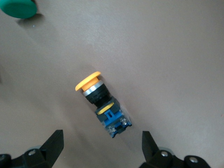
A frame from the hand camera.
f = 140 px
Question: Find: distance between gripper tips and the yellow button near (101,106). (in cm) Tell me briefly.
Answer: 3.4 centimetres in a straight line.

